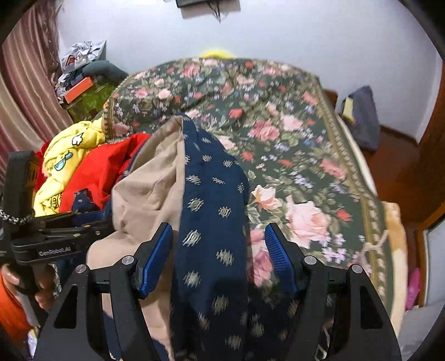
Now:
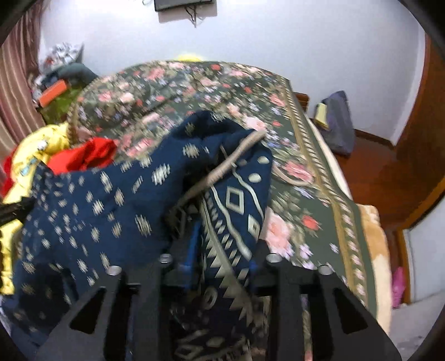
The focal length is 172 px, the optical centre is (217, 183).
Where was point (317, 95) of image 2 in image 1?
[343, 88]
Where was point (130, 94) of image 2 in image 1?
[166, 90]
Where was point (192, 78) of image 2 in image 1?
[227, 76]
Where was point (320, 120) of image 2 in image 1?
[347, 115]
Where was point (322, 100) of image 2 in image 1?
[348, 95]
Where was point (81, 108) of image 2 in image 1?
[117, 104]
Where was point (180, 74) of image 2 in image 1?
[215, 71]
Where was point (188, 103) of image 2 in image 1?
[227, 101]
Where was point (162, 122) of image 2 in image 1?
[204, 118]
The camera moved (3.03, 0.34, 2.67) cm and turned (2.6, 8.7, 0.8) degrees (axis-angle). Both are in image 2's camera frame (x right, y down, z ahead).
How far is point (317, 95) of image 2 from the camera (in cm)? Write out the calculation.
Same point in image 1: (343, 88)
Lens distortion: too large to triangulate
Depth ~ 103.8 cm
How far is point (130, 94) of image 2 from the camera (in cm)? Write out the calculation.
Same point in image 1: (166, 90)
Lens distortion: too large to triangulate
Depth ~ 39.1 cm
